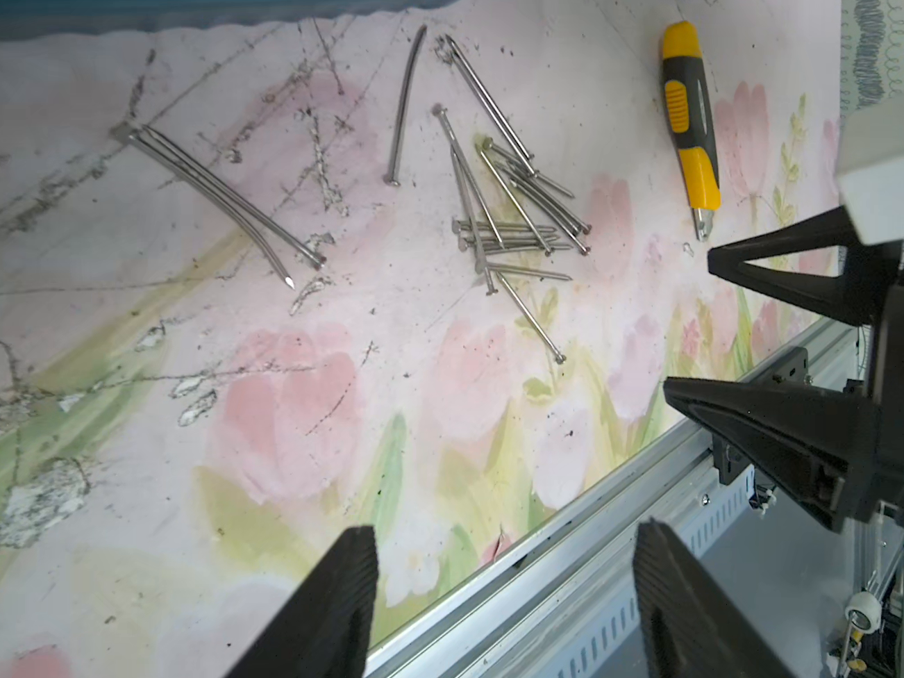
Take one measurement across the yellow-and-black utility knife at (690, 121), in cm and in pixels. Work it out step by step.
Actual span ≈ 15.6 cm
Edge pixels: (674, 24), (709, 235)
Apparent span = √((709 - 674)² + (235 - 24)²) = 214 px
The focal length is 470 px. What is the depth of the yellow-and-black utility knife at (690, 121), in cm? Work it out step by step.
Distance = focal length · actual span / apparent span = 470 · 15.6 / 214 = 34.3 cm
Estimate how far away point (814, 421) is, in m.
0.164
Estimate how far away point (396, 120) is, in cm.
22.1
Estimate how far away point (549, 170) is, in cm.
28.5
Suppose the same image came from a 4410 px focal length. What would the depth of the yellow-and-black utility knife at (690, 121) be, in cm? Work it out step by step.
Distance = focal length · actual span / apparent span = 4410 · 15.6 / 214 = 321.5 cm
